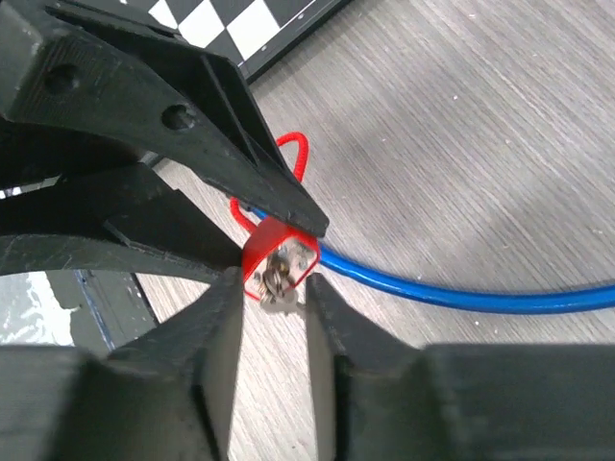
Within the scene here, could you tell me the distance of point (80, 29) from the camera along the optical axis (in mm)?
81

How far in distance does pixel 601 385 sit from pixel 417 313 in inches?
10.21

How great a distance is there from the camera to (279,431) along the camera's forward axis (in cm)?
32.1

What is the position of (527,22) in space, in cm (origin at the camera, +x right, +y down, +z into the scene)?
(13.7, -13.0, 26.6)

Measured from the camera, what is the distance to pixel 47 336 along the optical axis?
1.398ft

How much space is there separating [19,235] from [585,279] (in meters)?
0.280

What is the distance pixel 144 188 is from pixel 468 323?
0.703 feet

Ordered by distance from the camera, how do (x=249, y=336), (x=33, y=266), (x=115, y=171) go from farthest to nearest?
(x=249, y=336), (x=115, y=171), (x=33, y=266)

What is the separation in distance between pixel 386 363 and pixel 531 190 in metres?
0.233

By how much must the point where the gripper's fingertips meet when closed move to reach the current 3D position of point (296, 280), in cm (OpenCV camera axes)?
(0.8, 0.2, 1.3)

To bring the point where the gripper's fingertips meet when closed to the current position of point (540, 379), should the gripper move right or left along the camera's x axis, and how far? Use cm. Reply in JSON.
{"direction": "right", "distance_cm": 3.1}

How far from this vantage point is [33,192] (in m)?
0.125

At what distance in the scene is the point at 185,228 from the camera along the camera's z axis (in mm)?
167

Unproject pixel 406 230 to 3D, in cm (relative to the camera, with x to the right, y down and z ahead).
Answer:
(6.8, 0.0, 29.0)

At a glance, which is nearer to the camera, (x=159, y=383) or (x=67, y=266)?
(x=159, y=383)

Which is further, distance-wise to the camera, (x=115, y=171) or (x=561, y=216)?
(x=561, y=216)

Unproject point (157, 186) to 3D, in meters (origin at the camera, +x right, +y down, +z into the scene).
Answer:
(-0.065, -0.019, 0.176)

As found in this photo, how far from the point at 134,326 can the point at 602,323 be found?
362 mm

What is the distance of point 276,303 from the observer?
0.160 metres

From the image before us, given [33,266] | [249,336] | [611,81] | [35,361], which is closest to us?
[35,361]

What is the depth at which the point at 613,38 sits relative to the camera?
0.816 feet

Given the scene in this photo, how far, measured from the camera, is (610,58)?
0.817ft

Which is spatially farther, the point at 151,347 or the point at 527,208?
the point at 527,208

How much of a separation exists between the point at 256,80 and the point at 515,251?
0.232m

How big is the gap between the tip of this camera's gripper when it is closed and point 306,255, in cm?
1.7

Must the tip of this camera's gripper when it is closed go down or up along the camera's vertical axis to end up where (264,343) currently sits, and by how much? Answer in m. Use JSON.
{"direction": "down", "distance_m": 0.073}

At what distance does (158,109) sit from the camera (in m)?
0.106
